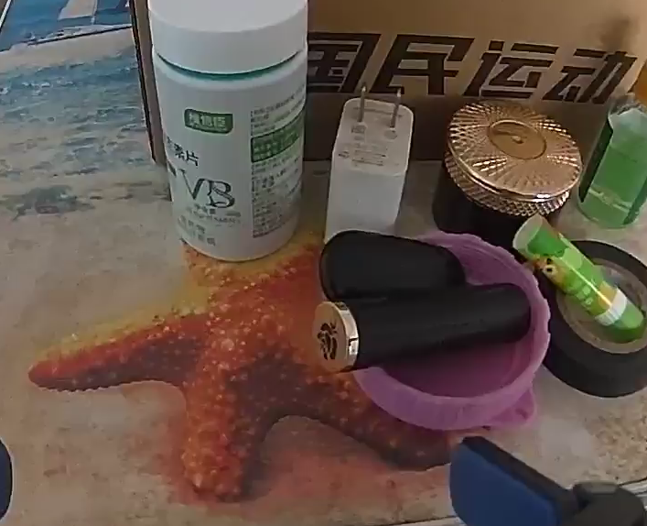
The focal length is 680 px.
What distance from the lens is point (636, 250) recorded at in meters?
0.298

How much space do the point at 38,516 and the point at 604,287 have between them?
0.726 feet

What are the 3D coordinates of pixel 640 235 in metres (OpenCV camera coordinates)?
(0.154, -0.014, 0.305)

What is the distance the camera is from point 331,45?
0.868 ft

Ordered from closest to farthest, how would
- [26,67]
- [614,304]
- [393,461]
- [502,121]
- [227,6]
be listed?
[227,6]
[393,461]
[614,304]
[502,121]
[26,67]

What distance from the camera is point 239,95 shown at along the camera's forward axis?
8.35 inches

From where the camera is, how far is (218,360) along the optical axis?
246mm

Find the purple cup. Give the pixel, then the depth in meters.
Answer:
(446, 393), 0.230 meters

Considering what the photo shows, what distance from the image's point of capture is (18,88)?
1.133 feet

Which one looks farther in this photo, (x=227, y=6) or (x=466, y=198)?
(x=466, y=198)

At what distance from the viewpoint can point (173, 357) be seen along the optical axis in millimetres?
246

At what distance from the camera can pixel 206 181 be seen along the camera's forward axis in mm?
242

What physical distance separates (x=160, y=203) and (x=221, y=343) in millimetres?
78

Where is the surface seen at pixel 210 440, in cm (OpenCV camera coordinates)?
(-3.8, 6.1, 22.6)

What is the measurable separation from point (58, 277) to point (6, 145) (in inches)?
3.82

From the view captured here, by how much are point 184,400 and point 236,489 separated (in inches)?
1.52

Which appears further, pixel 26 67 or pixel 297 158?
pixel 26 67

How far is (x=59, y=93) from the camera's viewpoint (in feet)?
1.129
